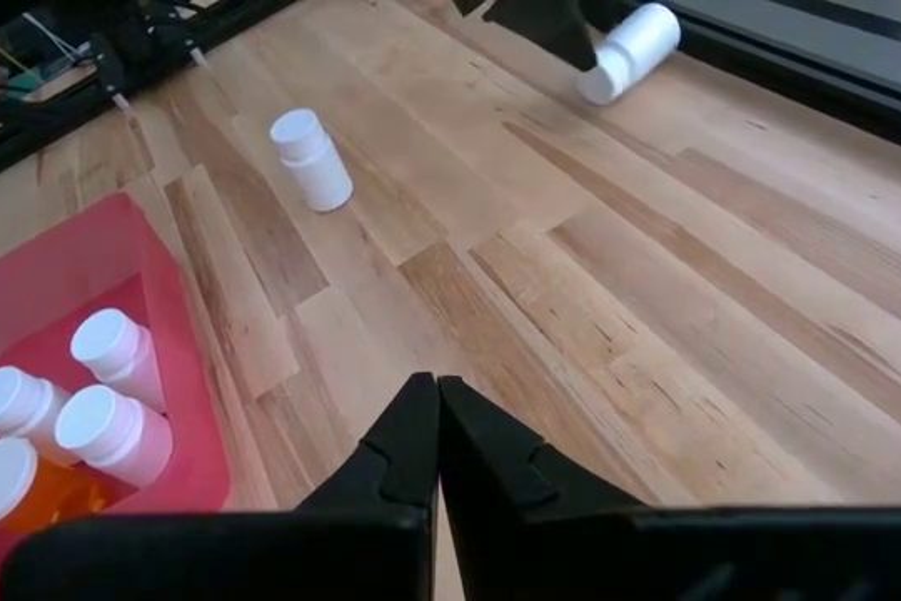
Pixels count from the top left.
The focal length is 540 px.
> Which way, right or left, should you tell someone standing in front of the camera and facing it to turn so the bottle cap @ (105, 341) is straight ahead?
right
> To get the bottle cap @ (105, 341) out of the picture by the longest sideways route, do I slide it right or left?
right
